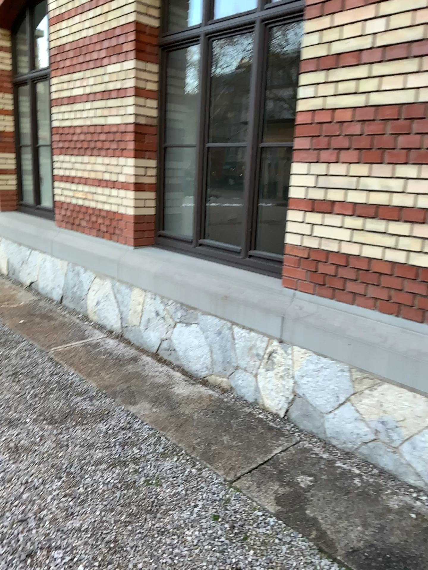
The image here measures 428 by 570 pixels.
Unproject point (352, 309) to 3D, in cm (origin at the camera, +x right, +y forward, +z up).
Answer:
(78, 263, -17)

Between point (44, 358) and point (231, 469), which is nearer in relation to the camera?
point (231, 469)

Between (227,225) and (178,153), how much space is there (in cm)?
86

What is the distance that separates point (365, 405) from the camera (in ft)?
8.38

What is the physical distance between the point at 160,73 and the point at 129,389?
2667mm

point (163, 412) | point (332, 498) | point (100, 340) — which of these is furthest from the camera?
point (100, 340)

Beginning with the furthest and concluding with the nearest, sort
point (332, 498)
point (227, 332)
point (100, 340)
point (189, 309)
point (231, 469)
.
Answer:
1. point (100, 340)
2. point (189, 309)
3. point (227, 332)
4. point (231, 469)
5. point (332, 498)

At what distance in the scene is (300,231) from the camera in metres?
2.85

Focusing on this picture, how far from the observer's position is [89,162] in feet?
15.1

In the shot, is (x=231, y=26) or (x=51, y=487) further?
(x=231, y=26)

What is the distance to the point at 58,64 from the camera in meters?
4.93

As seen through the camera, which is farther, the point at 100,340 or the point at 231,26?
the point at 100,340

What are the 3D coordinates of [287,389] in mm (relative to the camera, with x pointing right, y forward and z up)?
(465, 2953, -694)

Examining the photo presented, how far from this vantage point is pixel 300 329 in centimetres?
282

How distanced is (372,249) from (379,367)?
0.62 metres

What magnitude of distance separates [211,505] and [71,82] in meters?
4.18

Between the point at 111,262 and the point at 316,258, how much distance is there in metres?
2.19

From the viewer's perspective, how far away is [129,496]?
7.49 feet

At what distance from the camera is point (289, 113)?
301 cm

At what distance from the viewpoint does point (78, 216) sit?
493 centimetres

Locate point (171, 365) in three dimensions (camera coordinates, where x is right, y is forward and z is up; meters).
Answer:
(-0.33, 3.78, -0.69)

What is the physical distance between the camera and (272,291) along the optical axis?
306 centimetres

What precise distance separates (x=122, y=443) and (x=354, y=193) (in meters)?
1.91
